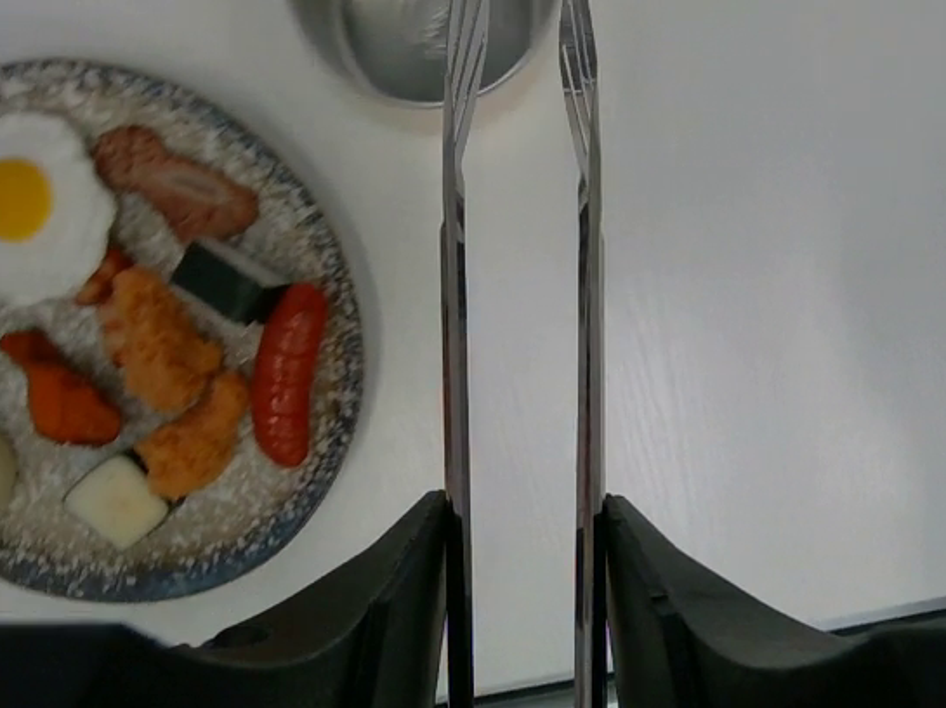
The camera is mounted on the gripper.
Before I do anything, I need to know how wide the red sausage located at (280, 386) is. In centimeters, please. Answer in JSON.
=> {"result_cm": 2.7}
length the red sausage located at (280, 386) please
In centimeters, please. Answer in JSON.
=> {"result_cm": 8.9}
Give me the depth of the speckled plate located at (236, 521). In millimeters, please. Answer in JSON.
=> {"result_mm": 368}
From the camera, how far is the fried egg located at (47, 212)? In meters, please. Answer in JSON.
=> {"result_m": 0.316}
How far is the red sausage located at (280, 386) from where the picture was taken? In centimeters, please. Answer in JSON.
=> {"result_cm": 33.0}
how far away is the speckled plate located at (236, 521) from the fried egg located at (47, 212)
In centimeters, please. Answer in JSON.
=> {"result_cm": 17.5}
